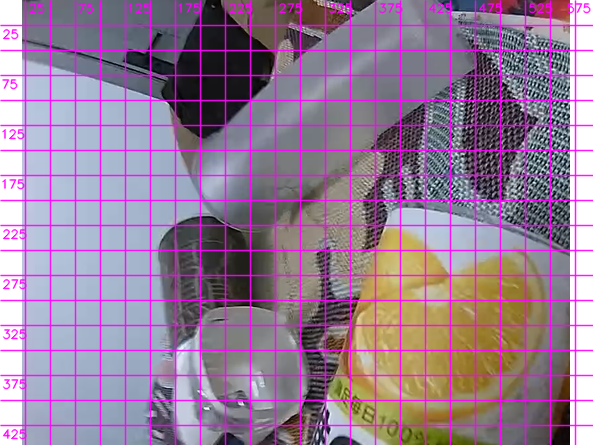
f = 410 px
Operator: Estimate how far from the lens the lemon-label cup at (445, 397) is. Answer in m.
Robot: 0.07 m.
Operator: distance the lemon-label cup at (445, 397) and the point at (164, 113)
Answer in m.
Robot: 1.64 m.
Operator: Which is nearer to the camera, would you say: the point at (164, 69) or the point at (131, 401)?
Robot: The point at (164, 69).
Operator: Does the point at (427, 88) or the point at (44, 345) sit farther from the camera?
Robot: The point at (44, 345).
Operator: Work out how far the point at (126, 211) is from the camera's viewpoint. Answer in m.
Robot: 1.65 m.
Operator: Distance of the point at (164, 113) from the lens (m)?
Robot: 1.53 m.
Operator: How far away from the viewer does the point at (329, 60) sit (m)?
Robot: 0.21 m.
